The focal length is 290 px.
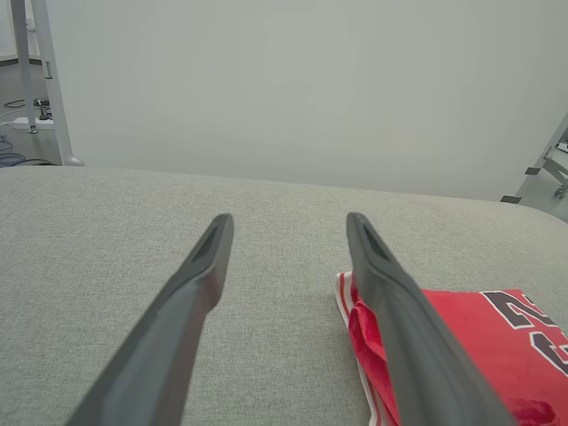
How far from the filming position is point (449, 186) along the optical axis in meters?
0.788

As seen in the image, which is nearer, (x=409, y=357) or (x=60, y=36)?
(x=409, y=357)

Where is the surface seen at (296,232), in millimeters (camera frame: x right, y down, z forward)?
(15, 23, 353)

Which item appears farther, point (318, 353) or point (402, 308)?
point (318, 353)

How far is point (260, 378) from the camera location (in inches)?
8.19

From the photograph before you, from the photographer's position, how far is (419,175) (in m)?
0.763

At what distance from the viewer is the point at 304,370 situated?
0.714 feet

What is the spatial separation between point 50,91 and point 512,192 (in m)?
1.194

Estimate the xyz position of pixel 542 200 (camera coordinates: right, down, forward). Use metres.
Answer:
(1.646, -0.080, 1.804)

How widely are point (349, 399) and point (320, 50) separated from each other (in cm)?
60.0

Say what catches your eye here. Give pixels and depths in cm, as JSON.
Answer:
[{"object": "garment", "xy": [491, 349], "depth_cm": 23.1}]

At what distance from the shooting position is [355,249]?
0.093 metres

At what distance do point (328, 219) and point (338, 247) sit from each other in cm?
6.1

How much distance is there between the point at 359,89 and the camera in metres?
0.629

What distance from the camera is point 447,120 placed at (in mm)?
680

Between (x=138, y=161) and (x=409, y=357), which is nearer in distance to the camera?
(x=409, y=357)

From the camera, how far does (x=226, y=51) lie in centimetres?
57.3

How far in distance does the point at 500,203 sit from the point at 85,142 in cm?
94.6
